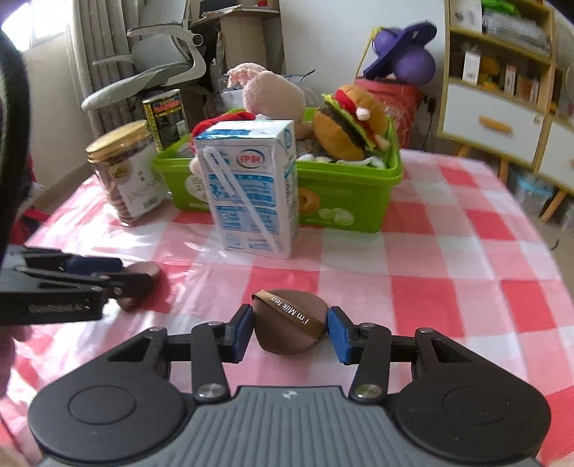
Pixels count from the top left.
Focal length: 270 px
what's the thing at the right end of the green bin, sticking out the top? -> A burger plush toy
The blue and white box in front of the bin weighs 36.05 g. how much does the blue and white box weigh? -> 36.05 g
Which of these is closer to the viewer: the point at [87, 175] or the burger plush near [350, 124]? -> burger plush near [350, 124]
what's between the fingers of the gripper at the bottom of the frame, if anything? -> A round, shiny brown object
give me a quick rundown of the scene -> A table with a pink and white checkered cloth holds a green bin of plush toys, with a blue and white box in front of it and a couple of cylindrical containers to the left. Black gripper parts come in from the bottom and left edges. Behind the table there are chairs and a white and wood shelving unit.
